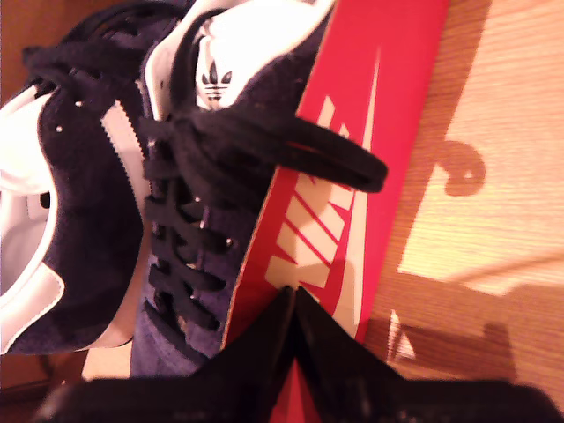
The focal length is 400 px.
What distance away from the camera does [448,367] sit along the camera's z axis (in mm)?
162

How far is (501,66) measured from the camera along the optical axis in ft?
0.586

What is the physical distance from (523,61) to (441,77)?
0.111 feet

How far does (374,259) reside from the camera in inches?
6.88

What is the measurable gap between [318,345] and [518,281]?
105mm

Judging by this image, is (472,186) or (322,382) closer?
(322,382)

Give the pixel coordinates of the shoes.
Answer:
(150, 176)

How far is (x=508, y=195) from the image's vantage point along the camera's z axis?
0.542ft

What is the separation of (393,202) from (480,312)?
0.056 m

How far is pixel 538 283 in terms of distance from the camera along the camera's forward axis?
0.153 meters

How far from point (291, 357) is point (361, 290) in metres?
0.066

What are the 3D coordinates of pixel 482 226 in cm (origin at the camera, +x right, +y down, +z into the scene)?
(8.1, 0.6, 16.7)

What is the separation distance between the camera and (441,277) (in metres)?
0.171

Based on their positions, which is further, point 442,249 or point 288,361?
point 442,249

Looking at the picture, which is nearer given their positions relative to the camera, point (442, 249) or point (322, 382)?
point (322, 382)

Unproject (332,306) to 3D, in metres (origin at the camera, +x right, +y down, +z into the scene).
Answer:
(0.017, 0.036, 0.152)

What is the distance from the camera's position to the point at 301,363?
4.26 inches

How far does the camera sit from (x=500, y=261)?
16.1cm
